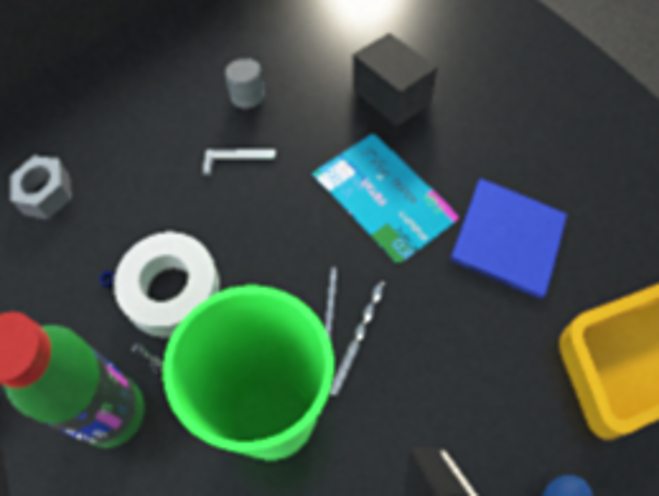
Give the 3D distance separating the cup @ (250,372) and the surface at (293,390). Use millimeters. about 30 mm
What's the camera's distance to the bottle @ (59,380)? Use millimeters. about 232 mm
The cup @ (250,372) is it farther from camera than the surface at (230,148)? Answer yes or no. no
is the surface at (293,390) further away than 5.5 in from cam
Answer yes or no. yes
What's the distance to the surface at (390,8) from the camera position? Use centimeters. about 47.7 cm
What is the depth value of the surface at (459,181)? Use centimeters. about 39.6 cm
